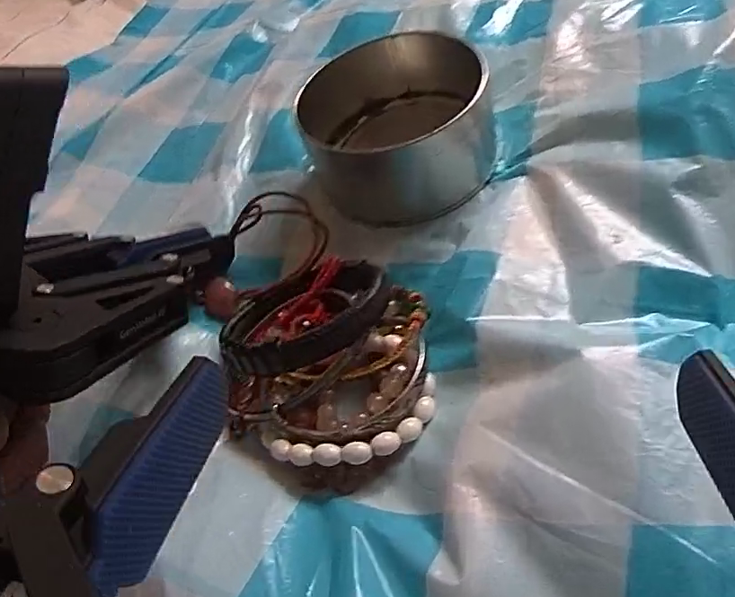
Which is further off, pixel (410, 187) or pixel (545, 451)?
Pixel (410, 187)
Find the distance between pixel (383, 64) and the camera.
29.0 centimeters
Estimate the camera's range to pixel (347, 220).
27.8 centimeters
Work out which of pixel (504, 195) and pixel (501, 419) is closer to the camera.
Pixel (501, 419)
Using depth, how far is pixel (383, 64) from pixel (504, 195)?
10.8 centimeters
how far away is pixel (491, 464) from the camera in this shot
16.1 centimeters
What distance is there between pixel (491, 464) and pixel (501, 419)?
1.6 centimeters
